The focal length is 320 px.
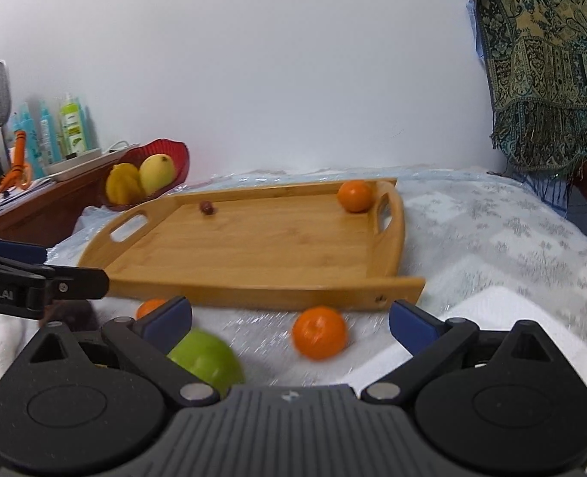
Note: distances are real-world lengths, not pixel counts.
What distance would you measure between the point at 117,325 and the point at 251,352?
0.483ft

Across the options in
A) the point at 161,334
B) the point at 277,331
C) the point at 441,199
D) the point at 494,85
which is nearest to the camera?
the point at 161,334

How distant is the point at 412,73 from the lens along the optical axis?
0.623 meters

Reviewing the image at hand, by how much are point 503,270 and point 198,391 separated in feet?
0.917

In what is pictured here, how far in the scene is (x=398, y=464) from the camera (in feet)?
0.127

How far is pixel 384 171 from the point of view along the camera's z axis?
59.5cm

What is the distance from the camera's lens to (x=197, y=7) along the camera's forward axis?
635mm

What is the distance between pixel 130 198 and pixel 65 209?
0.566 feet

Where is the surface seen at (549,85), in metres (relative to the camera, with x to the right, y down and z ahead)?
(0.524, -0.302, 0.437)

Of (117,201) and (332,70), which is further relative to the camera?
(332,70)

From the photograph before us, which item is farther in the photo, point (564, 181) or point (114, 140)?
point (114, 140)

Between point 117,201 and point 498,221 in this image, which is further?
point 117,201

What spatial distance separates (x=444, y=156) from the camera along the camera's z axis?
0.690m

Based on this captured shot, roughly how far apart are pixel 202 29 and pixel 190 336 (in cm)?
77.8

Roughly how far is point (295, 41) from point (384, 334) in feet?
2.236

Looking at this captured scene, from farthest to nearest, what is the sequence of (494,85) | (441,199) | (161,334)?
(494,85) > (441,199) > (161,334)

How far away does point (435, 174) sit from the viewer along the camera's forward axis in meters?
0.517

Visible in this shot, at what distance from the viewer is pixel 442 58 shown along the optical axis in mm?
589

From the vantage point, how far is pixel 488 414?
45mm

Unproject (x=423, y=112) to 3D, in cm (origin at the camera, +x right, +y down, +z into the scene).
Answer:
(30.2, -28.8, 65.8)

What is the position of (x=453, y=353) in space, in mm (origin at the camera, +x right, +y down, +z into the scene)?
(41, 30, 72)

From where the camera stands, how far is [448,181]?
1.608 ft

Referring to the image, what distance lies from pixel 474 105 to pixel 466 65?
0.320 ft
